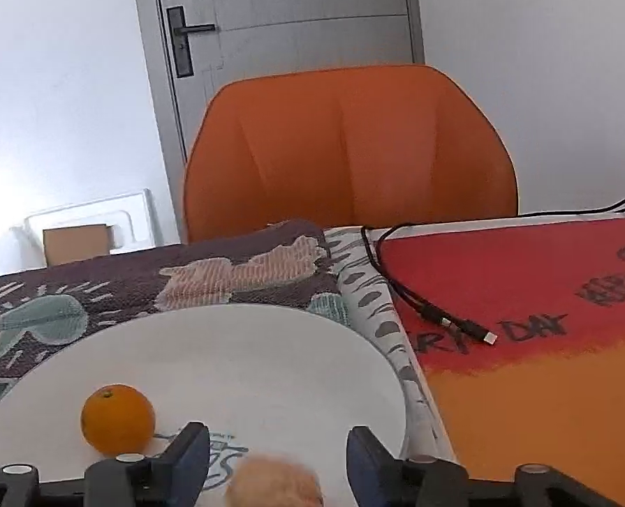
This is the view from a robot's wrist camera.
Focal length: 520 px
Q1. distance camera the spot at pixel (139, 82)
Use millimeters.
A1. around 1563 millimeters

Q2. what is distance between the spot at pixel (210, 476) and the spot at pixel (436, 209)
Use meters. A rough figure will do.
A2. around 0.60 meters

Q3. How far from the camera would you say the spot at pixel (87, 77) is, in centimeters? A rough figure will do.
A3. around 153 centimeters

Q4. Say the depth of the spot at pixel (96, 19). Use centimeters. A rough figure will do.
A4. around 147 centimeters

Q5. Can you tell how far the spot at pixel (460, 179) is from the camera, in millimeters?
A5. around 734 millimeters

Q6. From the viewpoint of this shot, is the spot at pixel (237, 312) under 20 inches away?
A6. yes

